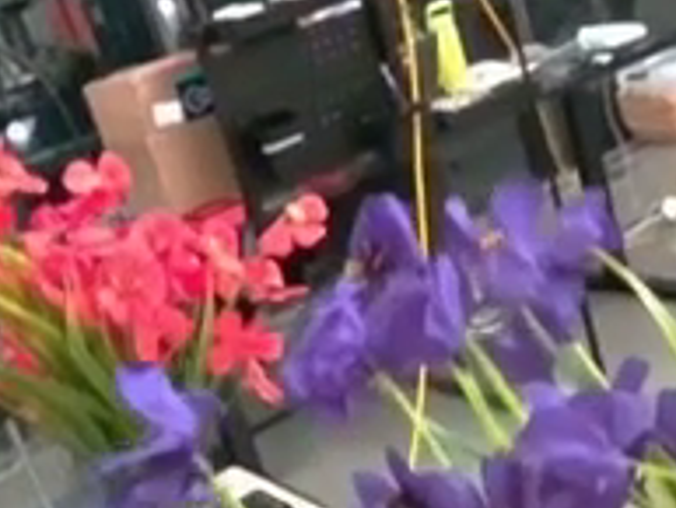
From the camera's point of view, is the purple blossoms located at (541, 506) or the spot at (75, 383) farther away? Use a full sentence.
Between the spot at (75, 383) and the purple blossoms located at (541, 506), the greater distance from the camera belongs to the spot at (75, 383).
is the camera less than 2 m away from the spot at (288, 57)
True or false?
False.
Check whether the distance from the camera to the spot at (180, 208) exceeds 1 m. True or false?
True.
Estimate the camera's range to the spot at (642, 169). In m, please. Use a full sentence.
The camera is separated from the spot at (642, 169) by 4.76 m.
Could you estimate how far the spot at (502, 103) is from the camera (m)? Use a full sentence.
Seen from the camera, the spot at (502, 103) lies at a depth of 2.99 m.
